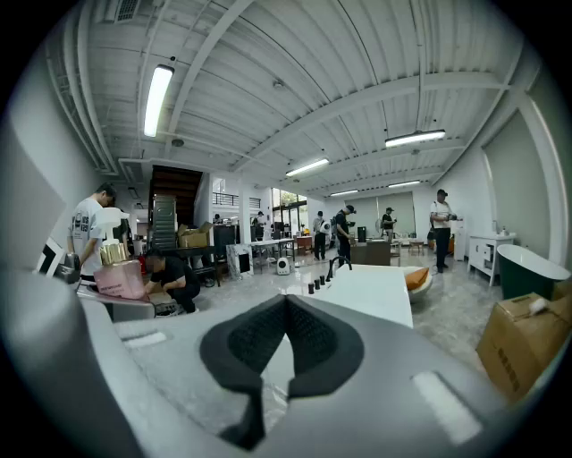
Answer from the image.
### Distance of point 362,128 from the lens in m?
That's 2.07 metres.

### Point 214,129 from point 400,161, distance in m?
Somewhere around 4.98 metres.

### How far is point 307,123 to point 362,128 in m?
About 1.20 metres, straight-line.

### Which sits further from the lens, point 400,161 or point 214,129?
Point 400,161 is further.

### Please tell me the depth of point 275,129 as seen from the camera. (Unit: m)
2.18 metres or so.

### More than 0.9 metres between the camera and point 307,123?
Yes

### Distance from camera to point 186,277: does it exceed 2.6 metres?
No

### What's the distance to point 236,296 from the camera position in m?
About 2.15 metres.

